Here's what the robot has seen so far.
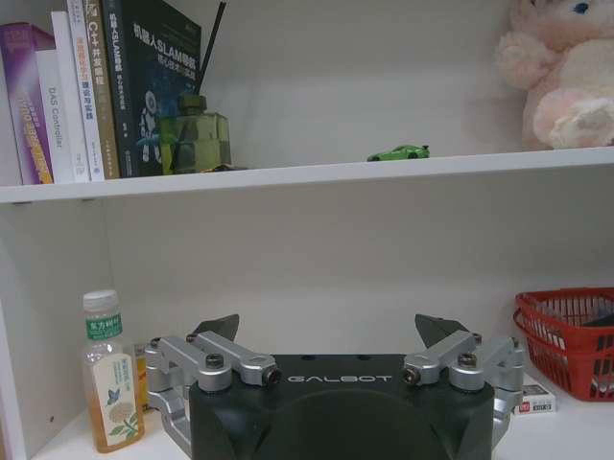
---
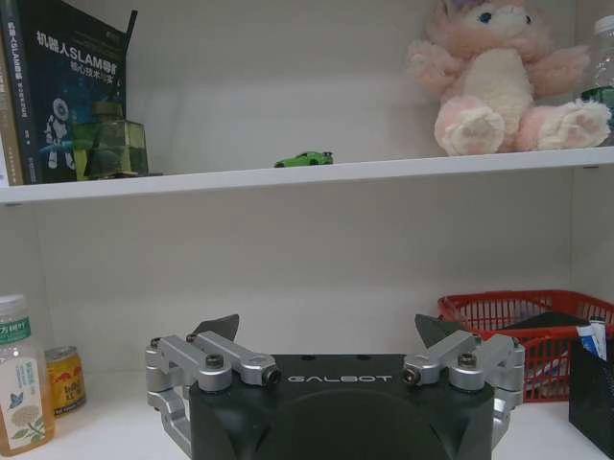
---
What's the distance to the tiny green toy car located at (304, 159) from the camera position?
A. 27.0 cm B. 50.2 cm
B

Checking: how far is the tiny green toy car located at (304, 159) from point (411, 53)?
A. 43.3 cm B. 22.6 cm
B

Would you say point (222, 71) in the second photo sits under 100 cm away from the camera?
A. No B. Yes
B

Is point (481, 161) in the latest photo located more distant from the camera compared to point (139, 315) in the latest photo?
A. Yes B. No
B

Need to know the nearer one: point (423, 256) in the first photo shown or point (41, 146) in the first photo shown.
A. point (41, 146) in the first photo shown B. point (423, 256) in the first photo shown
A

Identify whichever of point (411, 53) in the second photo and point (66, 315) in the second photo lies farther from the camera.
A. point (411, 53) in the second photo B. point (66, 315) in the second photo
B

